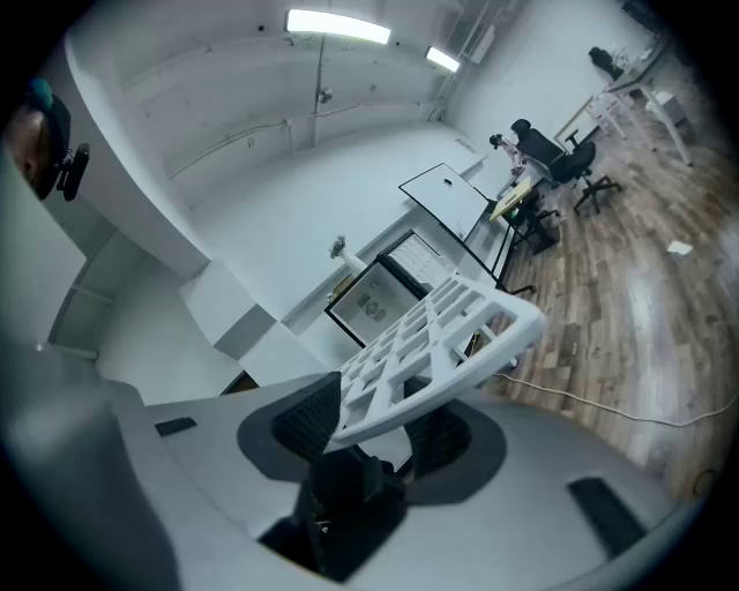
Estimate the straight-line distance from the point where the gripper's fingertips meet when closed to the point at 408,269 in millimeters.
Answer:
887

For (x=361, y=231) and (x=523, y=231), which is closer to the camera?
(x=361, y=231)

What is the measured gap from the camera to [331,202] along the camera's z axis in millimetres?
1569

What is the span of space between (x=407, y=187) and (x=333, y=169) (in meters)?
0.87

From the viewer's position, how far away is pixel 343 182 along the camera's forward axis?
5.524 feet

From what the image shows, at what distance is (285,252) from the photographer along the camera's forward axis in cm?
131.5

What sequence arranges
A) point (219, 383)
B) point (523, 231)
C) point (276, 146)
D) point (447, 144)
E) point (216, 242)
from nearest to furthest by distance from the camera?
point (219, 383) < point (216, 242) < point (276, 146) < point (523, 231) < point (447, 144)

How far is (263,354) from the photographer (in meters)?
1.03

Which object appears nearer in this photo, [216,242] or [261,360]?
[261,360]

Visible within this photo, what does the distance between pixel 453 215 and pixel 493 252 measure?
99.0 centimetres

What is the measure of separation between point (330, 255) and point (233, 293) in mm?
688

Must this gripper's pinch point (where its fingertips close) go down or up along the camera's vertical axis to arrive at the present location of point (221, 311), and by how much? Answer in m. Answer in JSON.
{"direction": "down", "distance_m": 0.066}

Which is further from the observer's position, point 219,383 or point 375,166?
point 375,166

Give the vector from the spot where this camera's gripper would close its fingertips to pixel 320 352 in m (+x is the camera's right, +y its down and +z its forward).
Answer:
(-0.369, 0.409, 1.161)

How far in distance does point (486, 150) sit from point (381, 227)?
384.4 centimetres

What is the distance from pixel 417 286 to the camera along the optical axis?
0.89m

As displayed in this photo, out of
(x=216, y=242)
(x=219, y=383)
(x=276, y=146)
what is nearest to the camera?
(x=219, y=383)

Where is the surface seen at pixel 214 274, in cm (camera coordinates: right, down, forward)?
(-106.4, -12.4, 95.9)

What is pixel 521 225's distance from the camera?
2.07m

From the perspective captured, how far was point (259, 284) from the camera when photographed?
46.72 inches

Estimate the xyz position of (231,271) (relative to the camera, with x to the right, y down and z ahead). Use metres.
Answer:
(-0.932, -0.138, 0.995)

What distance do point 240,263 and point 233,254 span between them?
0.12 m

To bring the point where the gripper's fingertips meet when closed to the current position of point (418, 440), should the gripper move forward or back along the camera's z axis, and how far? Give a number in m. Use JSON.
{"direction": "back", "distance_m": 0.024}

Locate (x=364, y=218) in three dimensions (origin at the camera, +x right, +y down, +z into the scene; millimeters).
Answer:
(-51, -701, 1586)

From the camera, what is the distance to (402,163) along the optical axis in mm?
2037

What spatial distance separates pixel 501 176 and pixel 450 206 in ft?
9.32

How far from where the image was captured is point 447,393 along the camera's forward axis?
0.07 m
